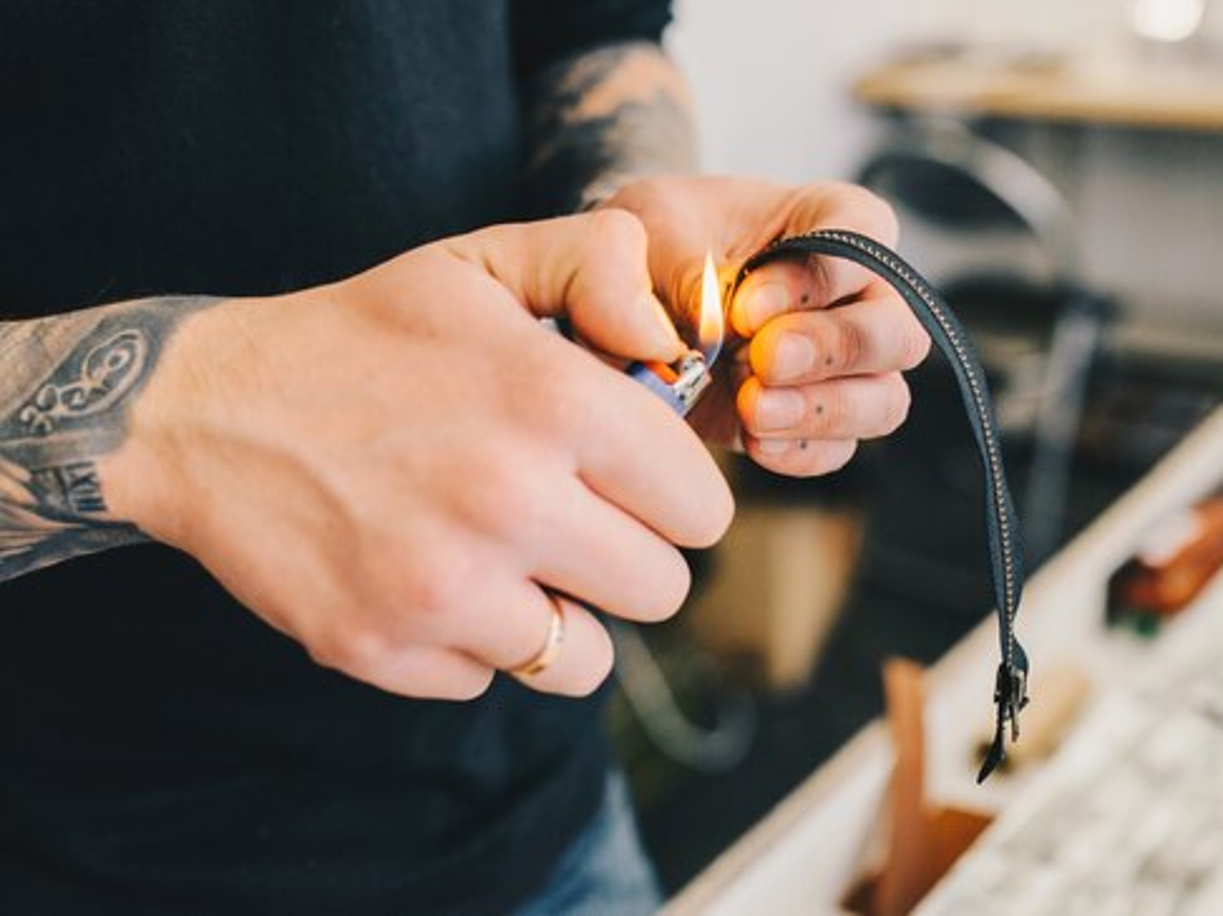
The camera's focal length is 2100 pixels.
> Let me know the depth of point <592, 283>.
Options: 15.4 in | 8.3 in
15.4 in
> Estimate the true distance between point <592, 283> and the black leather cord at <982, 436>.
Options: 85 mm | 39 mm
85 mm
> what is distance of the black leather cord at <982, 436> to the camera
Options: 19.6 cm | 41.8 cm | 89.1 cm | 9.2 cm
41.8 cm
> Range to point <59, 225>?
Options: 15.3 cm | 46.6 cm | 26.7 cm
46.6 cm
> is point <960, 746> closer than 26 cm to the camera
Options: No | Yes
No
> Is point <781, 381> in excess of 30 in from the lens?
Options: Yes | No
No
